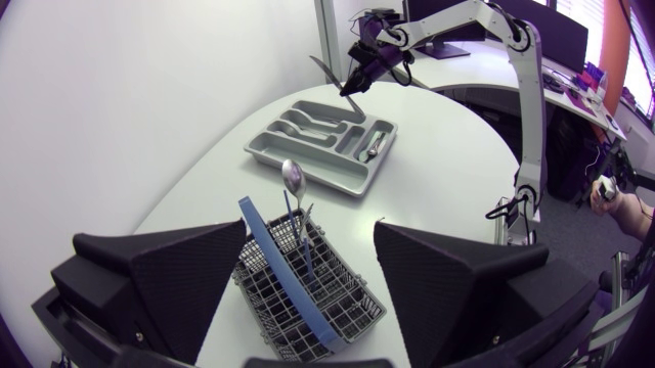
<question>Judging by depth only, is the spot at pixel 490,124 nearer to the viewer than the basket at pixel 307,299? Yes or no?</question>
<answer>No</answer>
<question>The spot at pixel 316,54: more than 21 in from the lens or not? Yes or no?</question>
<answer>Yes</answer>
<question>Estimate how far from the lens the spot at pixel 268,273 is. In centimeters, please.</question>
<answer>31.2</answer>
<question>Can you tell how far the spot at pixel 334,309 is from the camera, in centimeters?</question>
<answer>26.0</answer>
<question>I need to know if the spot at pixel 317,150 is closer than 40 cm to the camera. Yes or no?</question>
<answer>No</answer>
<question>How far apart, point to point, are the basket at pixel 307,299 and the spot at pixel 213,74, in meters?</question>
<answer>0.763</answer>
